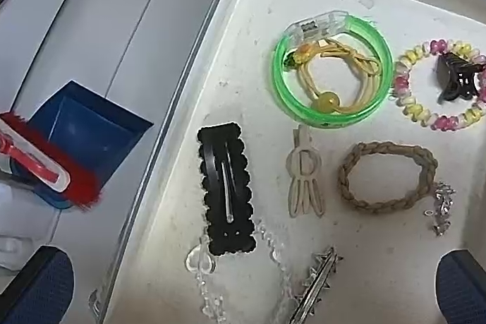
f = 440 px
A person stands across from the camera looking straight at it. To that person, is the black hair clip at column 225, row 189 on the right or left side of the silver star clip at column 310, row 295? right
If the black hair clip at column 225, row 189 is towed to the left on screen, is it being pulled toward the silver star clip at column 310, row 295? no
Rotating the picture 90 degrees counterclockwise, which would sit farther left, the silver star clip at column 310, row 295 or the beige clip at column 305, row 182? the beige clip
